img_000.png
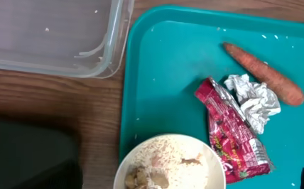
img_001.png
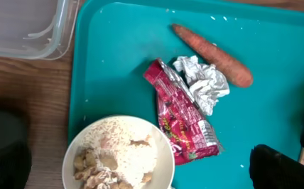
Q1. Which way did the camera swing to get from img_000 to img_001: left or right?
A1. right

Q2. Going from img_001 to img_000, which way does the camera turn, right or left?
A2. left

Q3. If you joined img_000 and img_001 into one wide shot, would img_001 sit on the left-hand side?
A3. no

